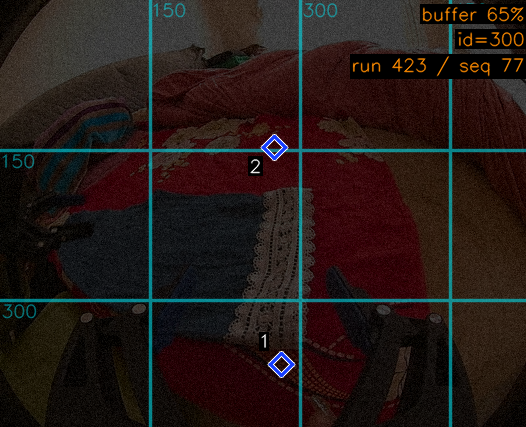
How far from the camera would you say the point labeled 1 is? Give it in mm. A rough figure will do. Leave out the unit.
136
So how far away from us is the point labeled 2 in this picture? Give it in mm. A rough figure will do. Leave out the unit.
467
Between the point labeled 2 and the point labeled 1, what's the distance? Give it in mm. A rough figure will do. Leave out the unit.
442
